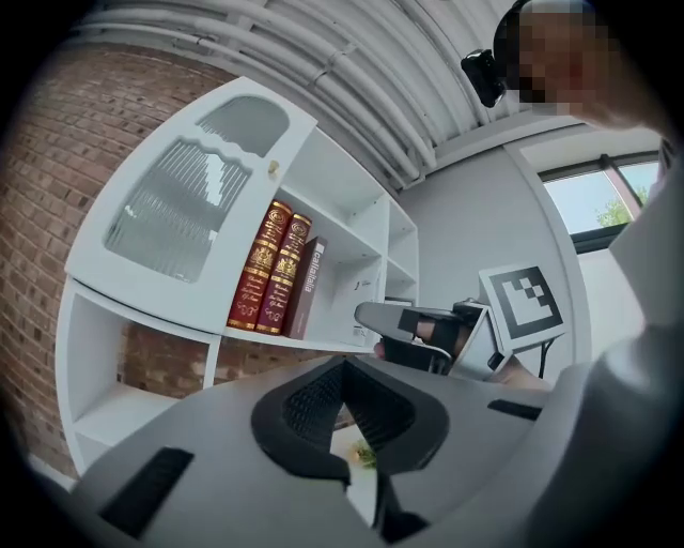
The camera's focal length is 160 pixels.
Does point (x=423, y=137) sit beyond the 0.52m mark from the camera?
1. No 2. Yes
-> 2.
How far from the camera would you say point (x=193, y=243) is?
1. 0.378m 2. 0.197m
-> 2.
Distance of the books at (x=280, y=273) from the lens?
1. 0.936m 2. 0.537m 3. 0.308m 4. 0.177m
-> 3.
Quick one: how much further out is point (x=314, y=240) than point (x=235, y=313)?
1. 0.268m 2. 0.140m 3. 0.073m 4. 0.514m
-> 2.
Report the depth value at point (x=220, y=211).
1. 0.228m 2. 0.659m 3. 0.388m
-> 1.
